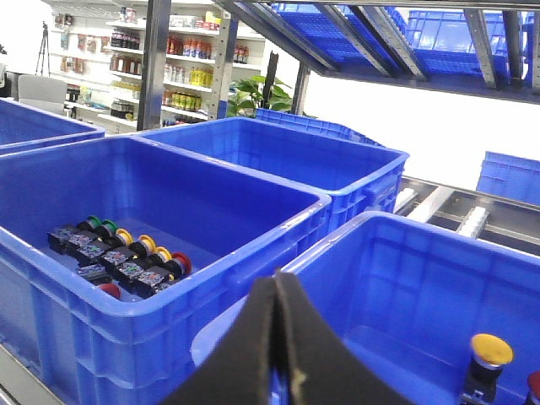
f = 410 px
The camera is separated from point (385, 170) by 26.7 in.
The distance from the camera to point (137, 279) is 22.4 in.
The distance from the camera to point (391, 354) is 19.8 in.
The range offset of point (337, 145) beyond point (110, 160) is 5.1 in.
